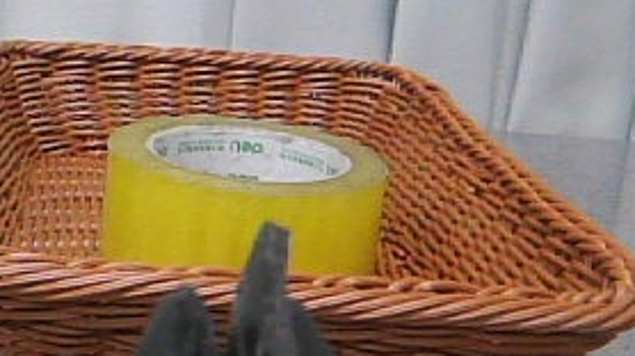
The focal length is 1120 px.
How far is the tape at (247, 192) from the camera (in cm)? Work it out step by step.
True span ≈ 10.5 cm
Opposite edges: (106, 185), (384, 202)
Apparent span = sqrt((384 - 106)^2 + (202 - 185)^2) = 279 px
Distance from the camera = focal length * true span / apparent span = 1120 * 10.5 / 279 = 42.2 cm
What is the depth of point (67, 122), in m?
0.614
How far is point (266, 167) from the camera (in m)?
0.466
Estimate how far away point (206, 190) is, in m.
0.392
